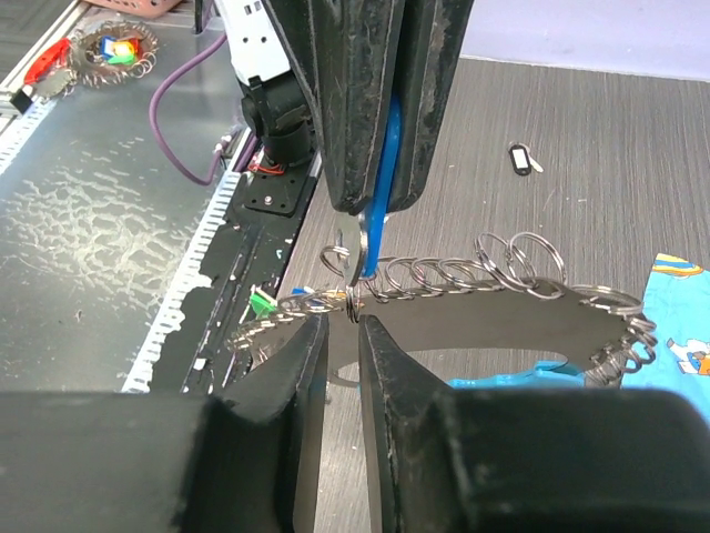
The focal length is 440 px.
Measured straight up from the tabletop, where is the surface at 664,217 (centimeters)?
0.0 centimetres.
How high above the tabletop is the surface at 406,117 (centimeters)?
39.4 centimetres.
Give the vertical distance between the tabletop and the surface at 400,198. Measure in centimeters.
37.9 centimetres.
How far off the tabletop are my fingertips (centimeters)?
31.7 centimetres.
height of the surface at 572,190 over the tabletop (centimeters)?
0.0 centimetres.
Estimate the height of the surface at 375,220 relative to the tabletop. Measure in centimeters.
37.2 centimetres.
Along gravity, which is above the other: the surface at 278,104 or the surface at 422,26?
The surface at 422,26.
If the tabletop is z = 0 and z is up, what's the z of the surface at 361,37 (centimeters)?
40.7 centimetres.
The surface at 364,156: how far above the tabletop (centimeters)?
38.8 centimetres.
